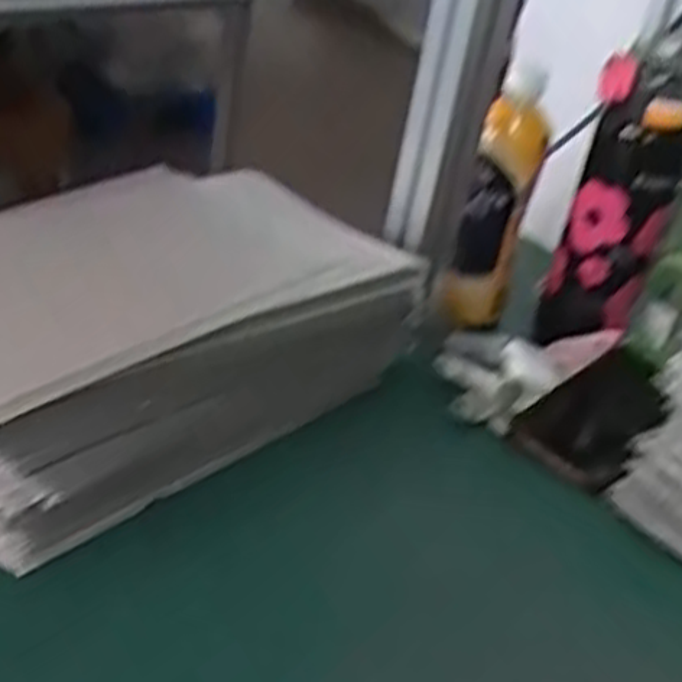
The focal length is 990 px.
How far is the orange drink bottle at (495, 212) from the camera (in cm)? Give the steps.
Endpoints: (533, 64), (464, 329)
Actual size ≈ 22.7 cm
Apparent size = √((533 − 464)² + (329 − 64)²) = 274 px
Depth = focal length × actual size / apparent size = 990 × 22.7 / 274 = 82.0 cm
